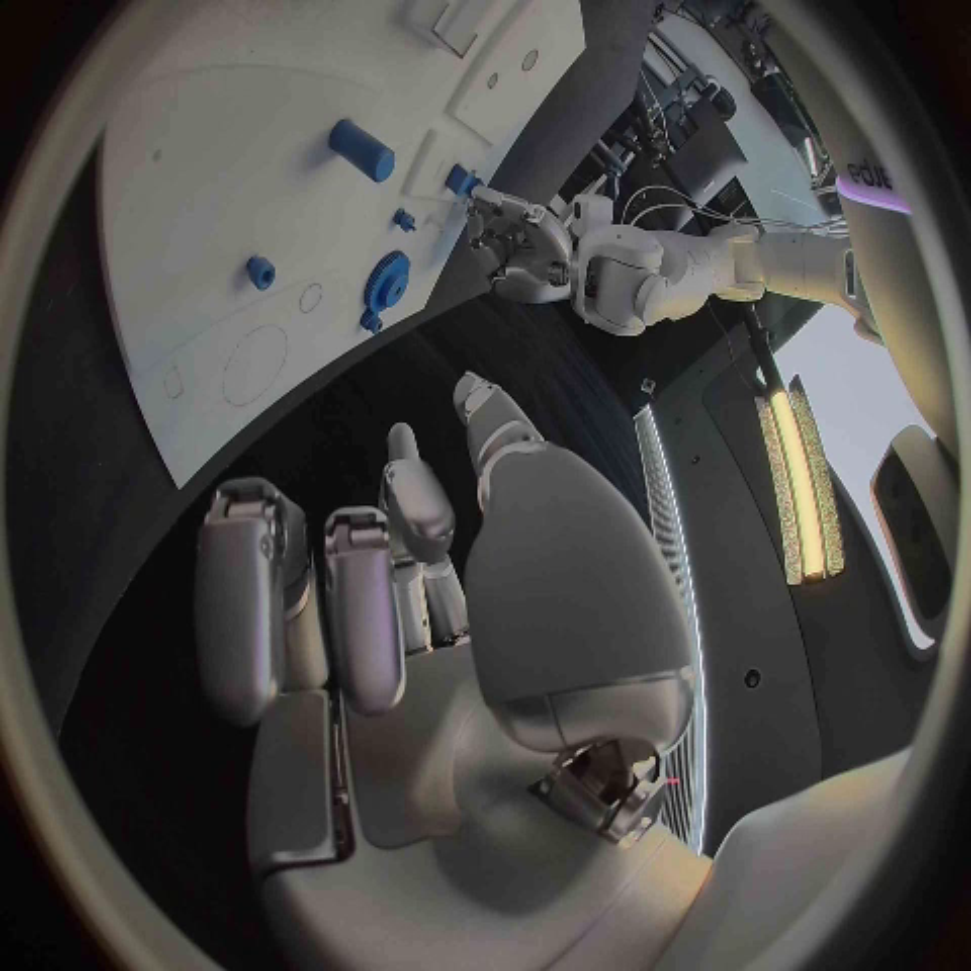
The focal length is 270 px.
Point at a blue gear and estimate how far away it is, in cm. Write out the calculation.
Pixel: (385, 284)
Edges: (360, 323), (405, 256)
Span in pixels = √((405 − 360)² + (323 − 256)²) = 81 px
Physical span ≈ 7.6 cm
Distance from the camera = focal length × physical span ÷ span in pixels = 270 × 7.6 ÷ 81 = 25.3 cm
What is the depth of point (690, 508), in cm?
144.0
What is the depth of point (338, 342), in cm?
25.7
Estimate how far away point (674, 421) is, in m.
2.023
